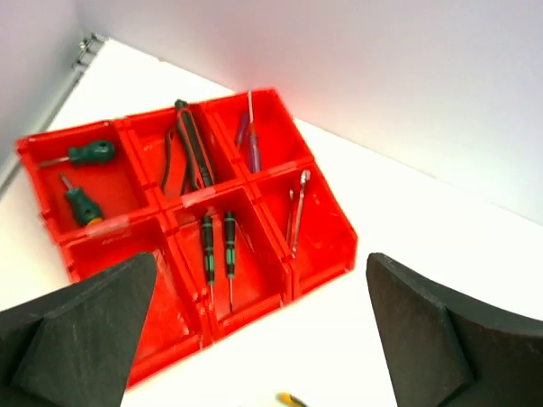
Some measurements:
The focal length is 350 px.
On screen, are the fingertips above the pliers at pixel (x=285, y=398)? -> yes
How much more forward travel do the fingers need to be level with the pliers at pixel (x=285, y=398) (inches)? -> 1.2
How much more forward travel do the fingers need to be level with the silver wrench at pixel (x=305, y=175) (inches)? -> 11.8
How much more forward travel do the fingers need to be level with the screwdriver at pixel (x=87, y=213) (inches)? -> 8.0
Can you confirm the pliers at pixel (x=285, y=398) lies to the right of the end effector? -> yes
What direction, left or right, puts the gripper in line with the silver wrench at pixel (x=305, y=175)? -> right
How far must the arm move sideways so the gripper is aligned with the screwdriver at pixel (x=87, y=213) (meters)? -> 0.226 to the left
